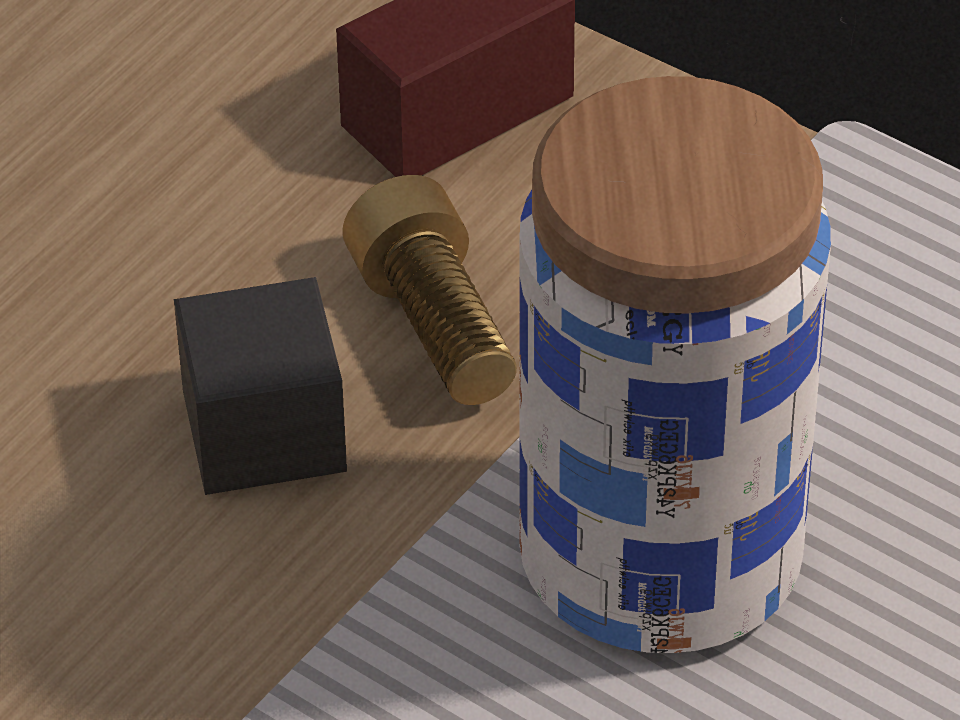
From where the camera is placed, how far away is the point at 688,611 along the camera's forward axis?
34.86 inches

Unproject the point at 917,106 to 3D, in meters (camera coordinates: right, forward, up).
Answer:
(0.283, 2.344, 0.164)

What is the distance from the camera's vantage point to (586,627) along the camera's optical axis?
0.90 metres

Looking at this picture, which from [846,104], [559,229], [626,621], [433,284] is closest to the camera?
[559,229]

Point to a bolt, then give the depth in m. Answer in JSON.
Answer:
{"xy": [430, 281], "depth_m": 0.964}

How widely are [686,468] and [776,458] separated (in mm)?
25

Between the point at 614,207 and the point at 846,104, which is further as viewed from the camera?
the point at 846,104

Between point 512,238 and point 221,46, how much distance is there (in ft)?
0.38

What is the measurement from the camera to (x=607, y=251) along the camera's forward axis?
0.81 meters

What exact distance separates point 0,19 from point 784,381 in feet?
1.09

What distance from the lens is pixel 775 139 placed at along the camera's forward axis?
832mm

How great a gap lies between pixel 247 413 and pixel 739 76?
1473 millimetres

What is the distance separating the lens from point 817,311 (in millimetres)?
838

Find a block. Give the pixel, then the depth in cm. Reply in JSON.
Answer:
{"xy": [450, 75], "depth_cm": 100.4}

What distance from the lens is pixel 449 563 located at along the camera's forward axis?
3.035 feet

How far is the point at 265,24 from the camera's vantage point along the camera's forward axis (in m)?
1.07

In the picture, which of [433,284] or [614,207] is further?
[433,284]

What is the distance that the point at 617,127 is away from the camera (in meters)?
0.83

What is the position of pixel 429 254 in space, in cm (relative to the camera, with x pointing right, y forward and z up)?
(-1.4, 97.1, 2.8)
